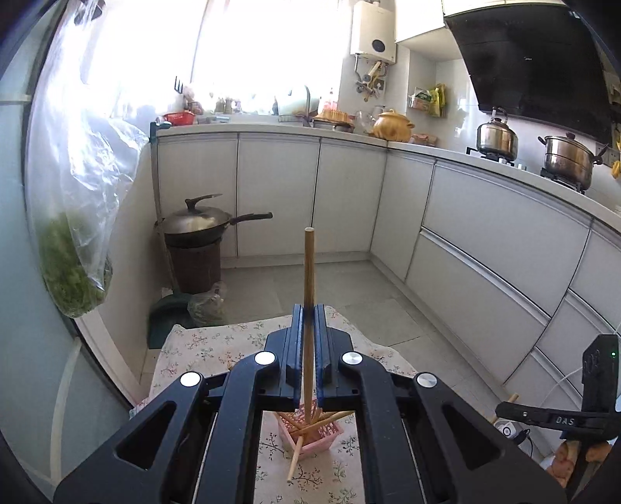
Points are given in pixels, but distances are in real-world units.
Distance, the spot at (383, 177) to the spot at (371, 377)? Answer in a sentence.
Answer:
The 3D distance between the spot at (383, 177) and the spot at (371, 377) comes to 137.0cm.
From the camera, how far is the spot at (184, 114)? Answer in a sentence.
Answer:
Looking through the camera, the spot at (184, 114) is about 92.9cm away.
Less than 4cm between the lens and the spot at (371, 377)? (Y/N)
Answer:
N
